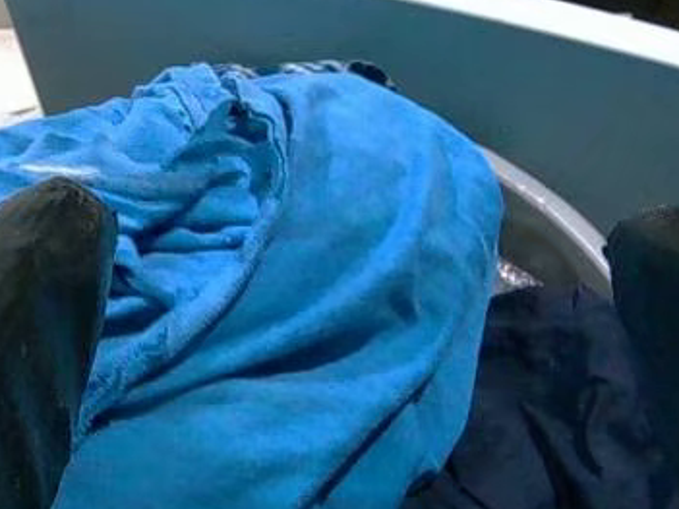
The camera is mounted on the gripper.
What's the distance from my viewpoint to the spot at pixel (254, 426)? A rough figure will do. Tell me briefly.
The estimated depth of the spot at pixel (254, 426) from the camera is 21 centimetres.

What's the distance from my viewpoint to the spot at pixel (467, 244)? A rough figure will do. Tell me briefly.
The estimated depth of the spot at pixel (467, 244) from the camera is 29 centimetres.

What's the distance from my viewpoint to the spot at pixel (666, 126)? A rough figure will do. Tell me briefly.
The estimated depth of the spot at pixel (666, 126) from the camera is 36 centimetres.

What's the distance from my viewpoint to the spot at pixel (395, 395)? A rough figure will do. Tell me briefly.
The estimated depth of the spot at pixel (395, 395) from the camera is 24 centimetres.

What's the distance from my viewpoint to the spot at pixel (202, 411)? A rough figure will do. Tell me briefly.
The estimated depth of the spot at pixel (202, 411) from the camera is 21 centimetres.

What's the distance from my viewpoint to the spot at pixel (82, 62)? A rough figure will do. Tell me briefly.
The estimated depth of the spot at pixel (82, 62) from the camera is 41 centimetres.

